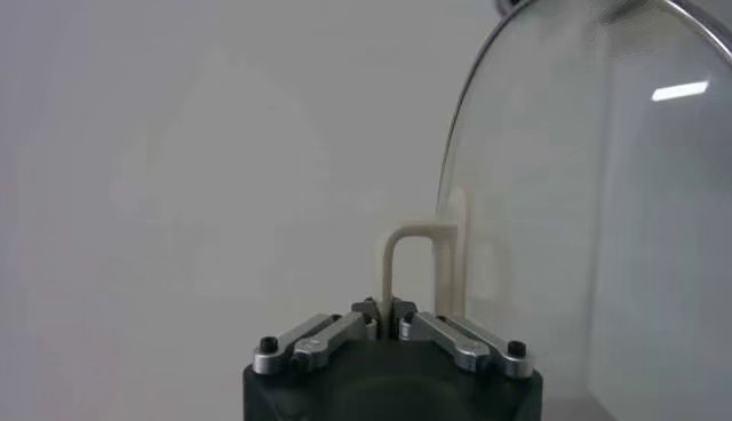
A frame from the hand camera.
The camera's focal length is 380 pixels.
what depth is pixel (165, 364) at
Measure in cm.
65.1 cm
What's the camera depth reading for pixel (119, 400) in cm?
66.9 cm
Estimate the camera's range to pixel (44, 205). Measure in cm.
63.2 cm
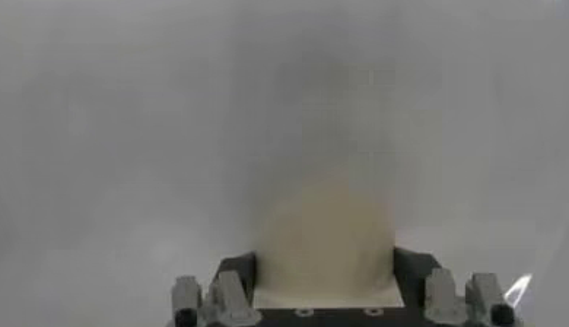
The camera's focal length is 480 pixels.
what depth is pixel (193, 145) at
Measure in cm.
23.0 cm
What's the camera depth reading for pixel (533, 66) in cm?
25.1 cm
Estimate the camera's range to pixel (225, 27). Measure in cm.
22.6 cm
